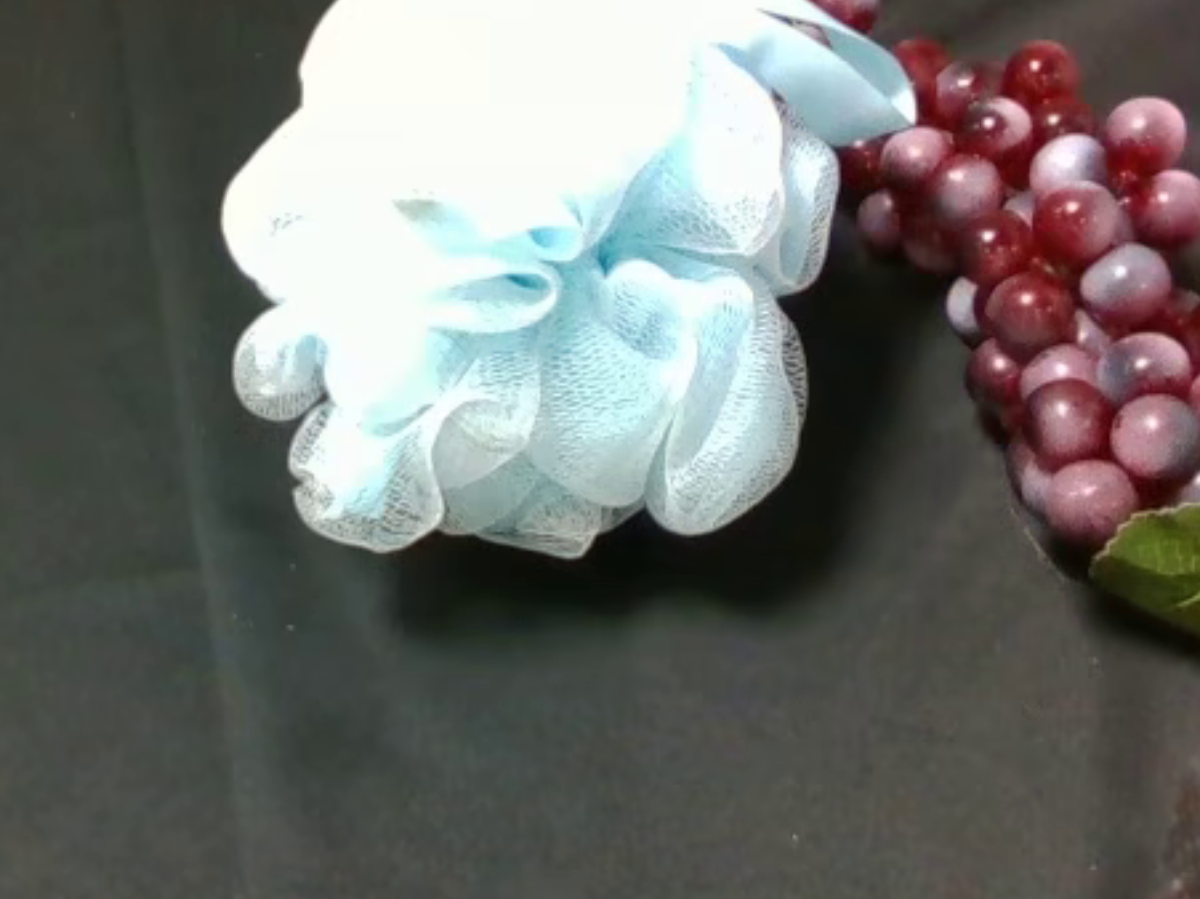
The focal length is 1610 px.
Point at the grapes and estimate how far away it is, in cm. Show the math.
Location: (1070, 248)
Endpoints: (1055, 190), (1100, 256)
Span in pixels = √((1100 - 1055)² + (256 - 190)²) = 80 px
Real span ≈ 1.8 cm
Depth = focal length · real span / span in pixels = 1610 · 1.8 / 80 = 36.2 cm
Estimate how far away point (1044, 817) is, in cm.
35.4
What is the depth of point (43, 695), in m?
0.38
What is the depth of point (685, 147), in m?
0.33
